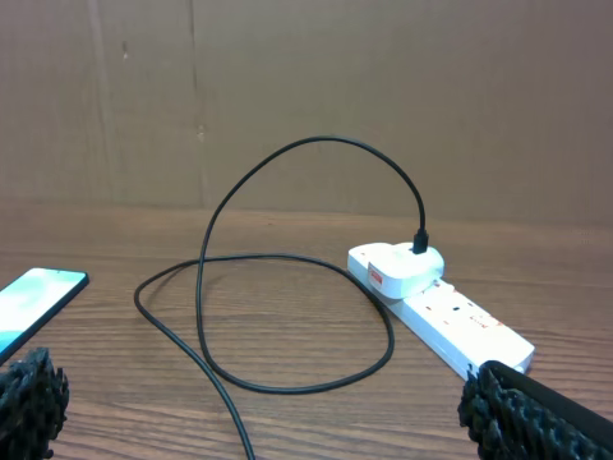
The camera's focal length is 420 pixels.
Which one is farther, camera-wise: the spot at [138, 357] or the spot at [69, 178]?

the spot at [69, 178]

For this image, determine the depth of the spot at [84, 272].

around 442 mm

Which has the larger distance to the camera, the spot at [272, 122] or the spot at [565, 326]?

the spot at [272, 122]

